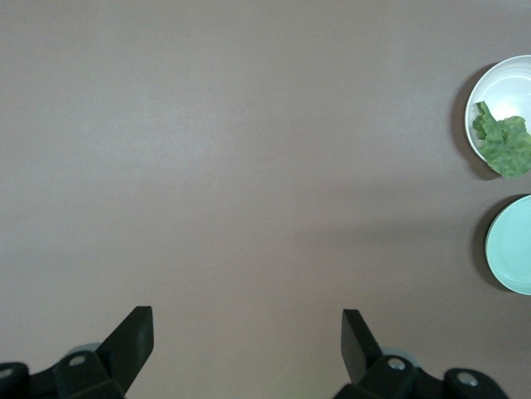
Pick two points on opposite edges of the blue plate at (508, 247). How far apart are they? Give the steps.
Real size ≈ 15.7 cm
Edge pixels: (508, 206), (508, 288)
Size in the image = 288 − 206 = 82 px
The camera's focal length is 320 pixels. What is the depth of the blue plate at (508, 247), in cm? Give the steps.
Distance = focal length × real size / size in the image = 320 × 15.7 / 82 = 61.3 cm
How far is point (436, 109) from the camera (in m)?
0.588
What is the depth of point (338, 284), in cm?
63.5
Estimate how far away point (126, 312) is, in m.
0.645
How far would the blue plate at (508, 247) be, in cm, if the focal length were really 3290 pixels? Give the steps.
Distance = focal length × real size / size in the image = 3290 × 15.7 / 82 = 629.9 cm
